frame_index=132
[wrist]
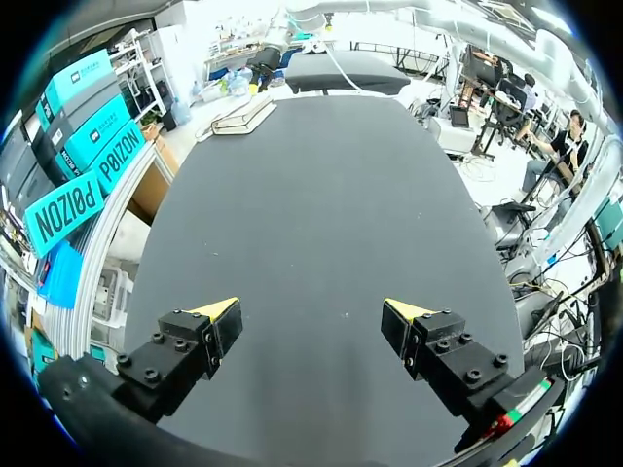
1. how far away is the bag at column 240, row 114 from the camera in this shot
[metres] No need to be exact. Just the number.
0.48
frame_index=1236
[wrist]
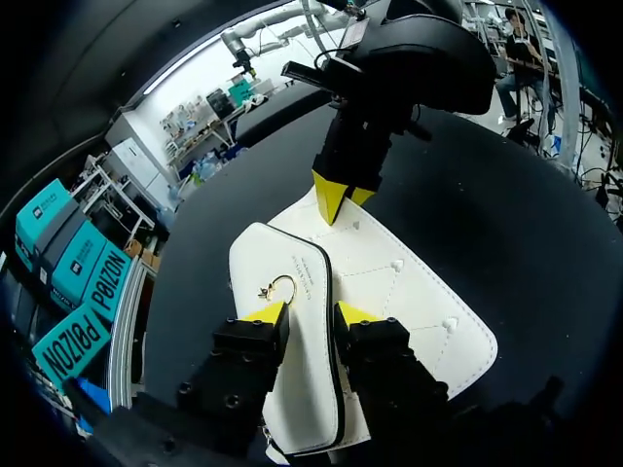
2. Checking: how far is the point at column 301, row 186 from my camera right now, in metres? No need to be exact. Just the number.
0.31
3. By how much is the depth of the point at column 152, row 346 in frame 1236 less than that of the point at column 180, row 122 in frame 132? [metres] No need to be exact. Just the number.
2.32
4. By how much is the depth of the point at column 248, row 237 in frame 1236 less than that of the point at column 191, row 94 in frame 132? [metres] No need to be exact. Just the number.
2.71
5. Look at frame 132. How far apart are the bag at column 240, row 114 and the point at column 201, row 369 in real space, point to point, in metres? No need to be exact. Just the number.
0.59
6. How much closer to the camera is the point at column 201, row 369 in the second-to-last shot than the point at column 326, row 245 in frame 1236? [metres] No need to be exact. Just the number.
0.10
